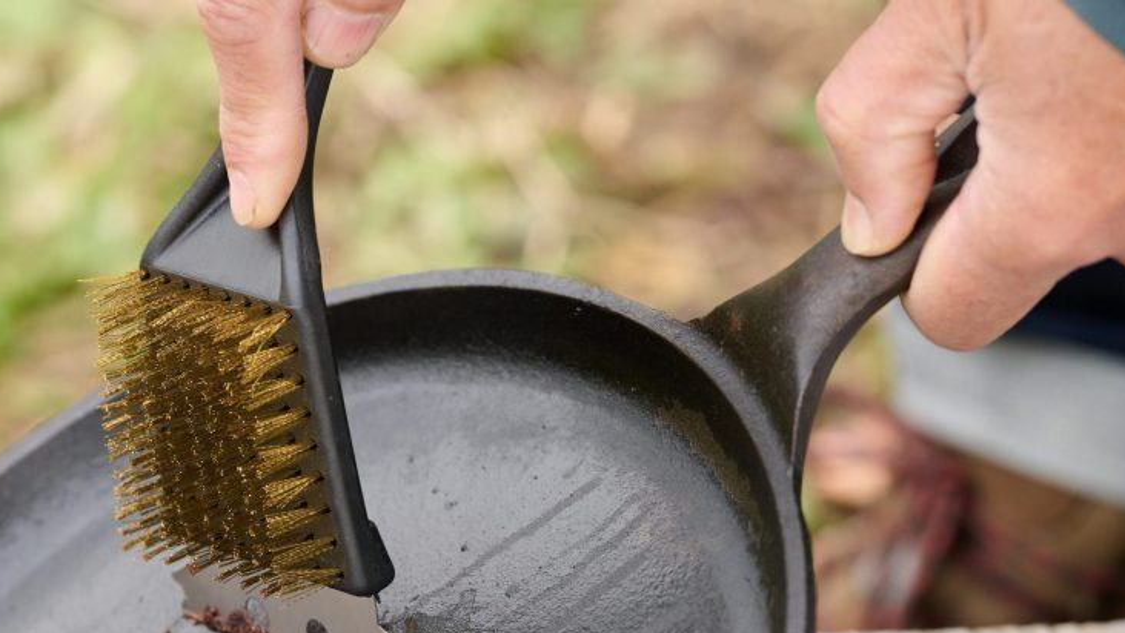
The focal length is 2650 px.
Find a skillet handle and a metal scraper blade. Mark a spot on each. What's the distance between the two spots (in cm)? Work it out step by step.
Skillet handle: pixel (827, 303), depth ≈ 66.1 cm
Metal scraper blade: pixel (300, 618), depth ≈ 70.4 cm
Difference in the image plane ≈ 15.6 cm
Depth difference = 70.4 − 66.1 = 4.3 cm
Straight-line distance = √(difference in the image plane² + depth difference²) = √(15.6² + 4.3²) = 16.2 cm
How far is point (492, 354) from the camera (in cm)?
77.2
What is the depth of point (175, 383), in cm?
68.5
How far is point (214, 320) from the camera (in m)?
0.668
